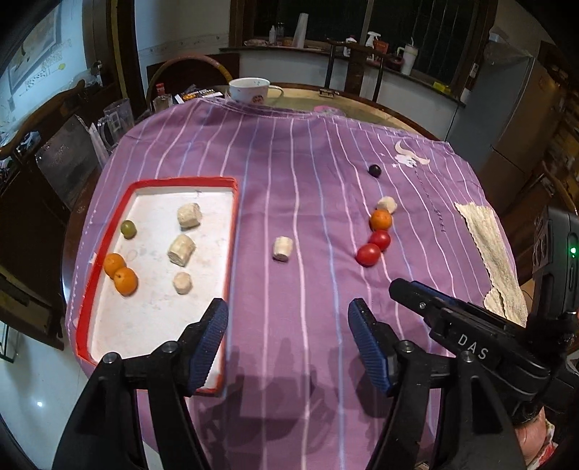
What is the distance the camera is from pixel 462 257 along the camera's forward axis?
1.085ft

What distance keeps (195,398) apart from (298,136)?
1.684ft

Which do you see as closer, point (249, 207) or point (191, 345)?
point (191, 345)

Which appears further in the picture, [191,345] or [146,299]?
[146,299]

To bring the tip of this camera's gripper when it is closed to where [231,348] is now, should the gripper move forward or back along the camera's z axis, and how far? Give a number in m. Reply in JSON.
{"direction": "forward", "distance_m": 0.093}

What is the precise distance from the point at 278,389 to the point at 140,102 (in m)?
1.974

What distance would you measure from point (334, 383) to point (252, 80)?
657 mm

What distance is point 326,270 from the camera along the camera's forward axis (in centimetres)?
29.1

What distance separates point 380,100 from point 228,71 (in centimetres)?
115.8

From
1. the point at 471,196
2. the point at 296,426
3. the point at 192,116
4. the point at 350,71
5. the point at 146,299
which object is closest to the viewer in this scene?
the point at 296,426

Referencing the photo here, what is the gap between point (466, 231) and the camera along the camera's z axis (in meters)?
0.366

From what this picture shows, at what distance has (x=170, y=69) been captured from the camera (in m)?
1.153

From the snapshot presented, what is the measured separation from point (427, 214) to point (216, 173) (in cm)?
39.9

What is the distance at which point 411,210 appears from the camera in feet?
1.226

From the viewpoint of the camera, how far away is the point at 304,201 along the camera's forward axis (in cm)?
35.0

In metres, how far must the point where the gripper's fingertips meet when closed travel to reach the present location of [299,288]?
0.145

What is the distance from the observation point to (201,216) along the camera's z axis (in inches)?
12.22

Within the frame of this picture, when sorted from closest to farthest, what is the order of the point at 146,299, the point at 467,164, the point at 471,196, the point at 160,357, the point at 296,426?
the point at 160,357, the point at 296,426, the point at 146,299, the point at 471,196, the point at 467,164

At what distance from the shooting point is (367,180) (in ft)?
1.313

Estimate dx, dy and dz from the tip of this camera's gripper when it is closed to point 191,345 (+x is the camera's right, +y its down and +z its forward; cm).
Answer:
(-3.8, 0.6, -5.5)

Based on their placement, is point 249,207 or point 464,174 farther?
point 464,174

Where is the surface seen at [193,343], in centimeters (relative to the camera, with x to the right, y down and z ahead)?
(-3.8, 4.0, 7.7)

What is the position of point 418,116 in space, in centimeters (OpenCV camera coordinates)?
(104.9, -102.2, 135.4)

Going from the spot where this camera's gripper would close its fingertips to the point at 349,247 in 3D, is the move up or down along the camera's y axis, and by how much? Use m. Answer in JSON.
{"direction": "up", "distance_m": 0.028}

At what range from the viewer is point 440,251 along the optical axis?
32.9 cm

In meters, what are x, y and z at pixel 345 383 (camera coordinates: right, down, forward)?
(0.065, 0.160, 0.211)

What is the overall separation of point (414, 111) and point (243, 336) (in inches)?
74.95
